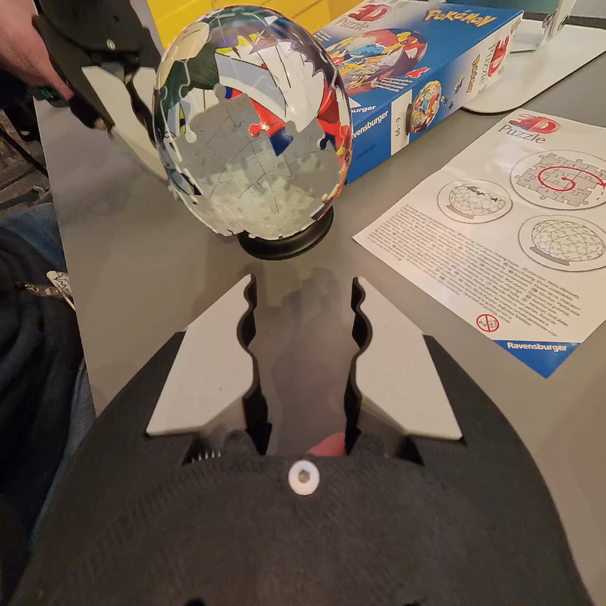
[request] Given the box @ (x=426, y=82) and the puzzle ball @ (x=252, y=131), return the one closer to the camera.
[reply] The puzzle ball.
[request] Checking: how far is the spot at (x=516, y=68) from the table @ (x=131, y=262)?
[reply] Roughly 44.2 cm.
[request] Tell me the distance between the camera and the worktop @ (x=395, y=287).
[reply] Roughly 18.1 cm.
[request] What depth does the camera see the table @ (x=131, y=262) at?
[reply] Roughly 25.7 cm.
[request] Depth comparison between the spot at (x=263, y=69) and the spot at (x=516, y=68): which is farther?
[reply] The spot at (x=516, y=68).
